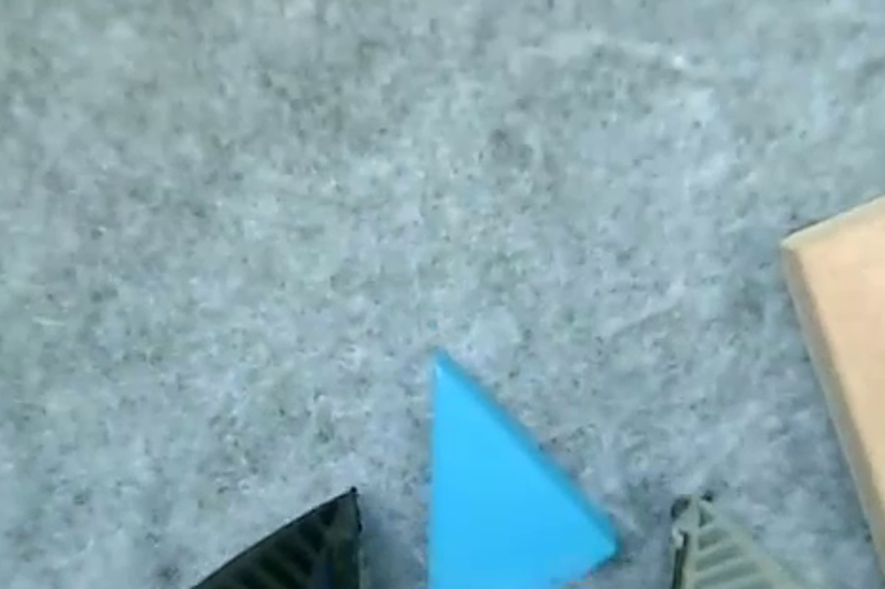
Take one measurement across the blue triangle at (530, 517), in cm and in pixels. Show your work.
Physical span: about 2.5 cm
Edge pixels: (430, 517), (610, 517)
Span in pixels = 610 - 430 = 180 px
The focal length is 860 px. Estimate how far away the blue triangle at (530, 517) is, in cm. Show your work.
Distance from the camera = focal length * physical span / span in pixels = 860 * 2.5 / 180 = 11.9 cm
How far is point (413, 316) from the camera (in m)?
0.112
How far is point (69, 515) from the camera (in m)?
0.124
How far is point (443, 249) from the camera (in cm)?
10.9
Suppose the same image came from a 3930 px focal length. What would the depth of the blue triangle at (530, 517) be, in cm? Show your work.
Distance from the camera = focal length * physical span / span in pixels = 3930 * 2.5 / 180 = 54.6 cm
